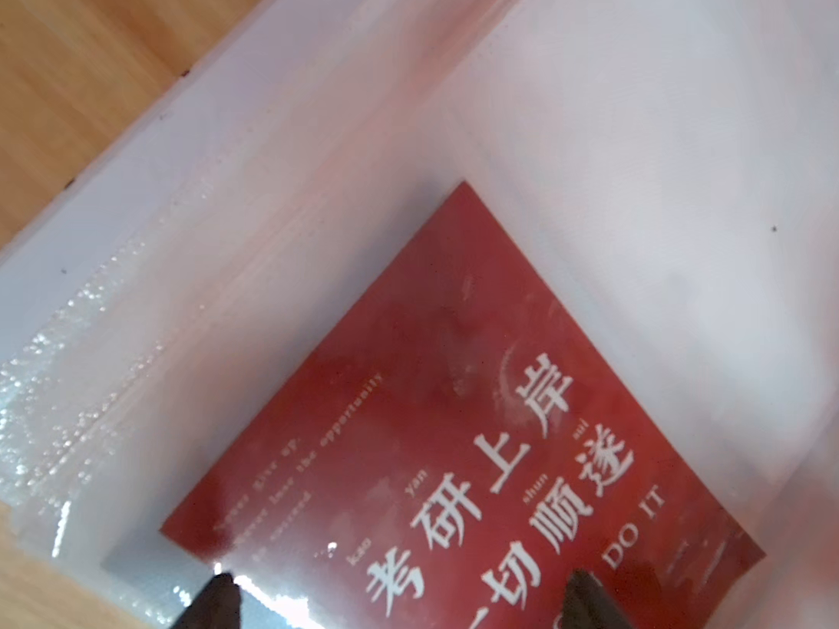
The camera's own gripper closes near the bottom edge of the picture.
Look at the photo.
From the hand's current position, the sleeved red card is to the right.
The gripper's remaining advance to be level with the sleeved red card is 3.9 centimetres.
